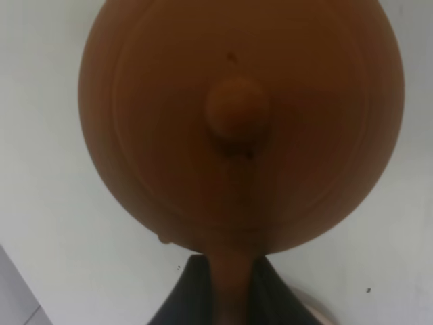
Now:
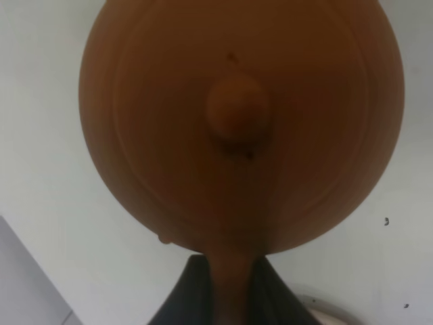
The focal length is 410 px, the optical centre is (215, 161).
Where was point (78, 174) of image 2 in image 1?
[54, 153]
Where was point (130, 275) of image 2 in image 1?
[100, 261]
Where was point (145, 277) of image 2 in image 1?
[115, 262]
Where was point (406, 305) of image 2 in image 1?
[368, 290]
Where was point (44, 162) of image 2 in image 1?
[20, 140]
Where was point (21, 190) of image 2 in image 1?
out of view
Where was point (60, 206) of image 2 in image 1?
[33, 187]
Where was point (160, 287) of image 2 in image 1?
[130, 273]
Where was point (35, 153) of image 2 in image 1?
[11, 130]
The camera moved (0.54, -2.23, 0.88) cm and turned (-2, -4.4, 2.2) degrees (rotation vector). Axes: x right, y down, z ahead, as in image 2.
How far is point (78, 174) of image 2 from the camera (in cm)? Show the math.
In image 1: (54, 153)
Lens distortion: small
Without the rotation = (54, 153) rotated by (2, 4.4, -2.2) degrees = (89, 145)
Disparity in y = 145 - 174 = -29 px
Pixels from centre = 145 - 161 = -16 px
Depth = (focal length * move down - pixels from centre * move ahead) / disparity = (410 * (-2.23) - (-16) * 0.88) / (-29) = (-914.3 - (-14.08)) / (-29) = -900.22 / (-29) = 31.0 cm
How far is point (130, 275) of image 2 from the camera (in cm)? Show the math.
In image 1: (100, 261)
Lens distortion: small
Without the rotation = (100, 261) rotated by (2, 4.4, -2.2) degrees = (138, 248)
Disparity in y = 248 - 275 = -27 px
Pixels from centre = 248 - 161 = 87 px
Depth = (focal length * move down - pixels from centre * move ahead) / disparity = (410 * (-2.23) - 87 * 0.88) / (-27) = (-914.3 - 76.56) / (-27) = -990.86 / (-27) = 36.7 cm
